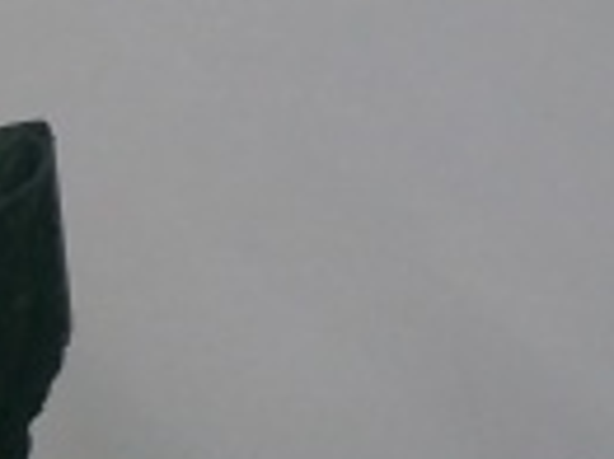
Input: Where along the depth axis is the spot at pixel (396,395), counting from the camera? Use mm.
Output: Maybe 184 mm.
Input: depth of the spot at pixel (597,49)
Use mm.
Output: Close to 272 mm.
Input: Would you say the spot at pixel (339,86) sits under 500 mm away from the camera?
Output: Yes
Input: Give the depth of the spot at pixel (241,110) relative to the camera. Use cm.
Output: Around 22.8 cm.
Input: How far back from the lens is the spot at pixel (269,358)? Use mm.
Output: Maybe 185 mm.
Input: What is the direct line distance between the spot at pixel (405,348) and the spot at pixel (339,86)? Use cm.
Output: That's roughly 7.4 cm.
